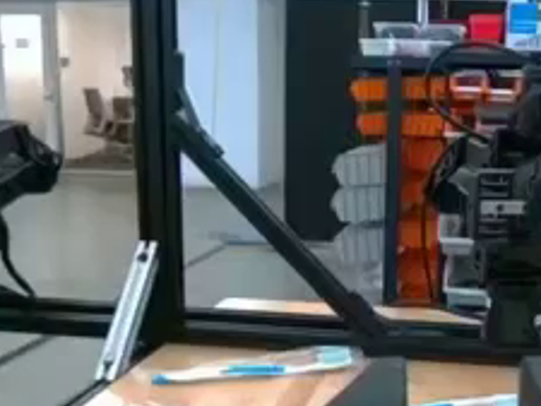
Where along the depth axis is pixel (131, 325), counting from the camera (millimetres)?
764 millimetres or so.

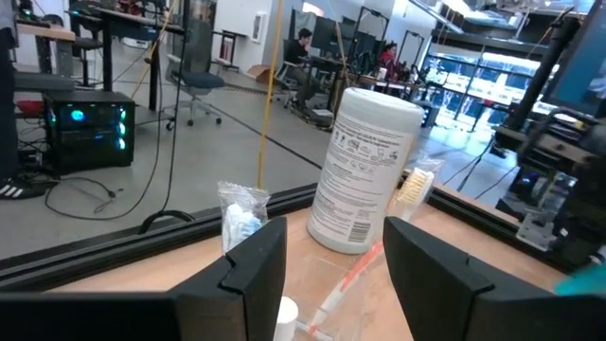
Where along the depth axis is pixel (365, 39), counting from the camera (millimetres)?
4721 millimetres or so.

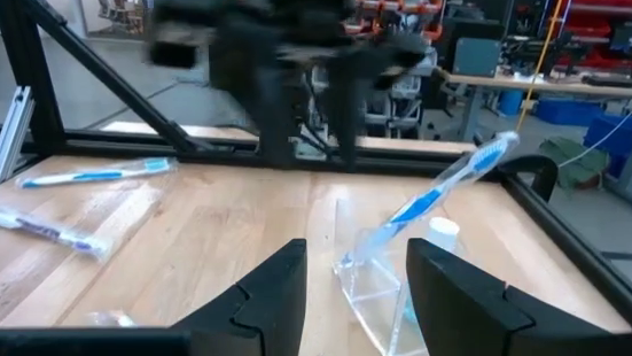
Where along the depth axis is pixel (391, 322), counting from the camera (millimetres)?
316 millimetres or so.

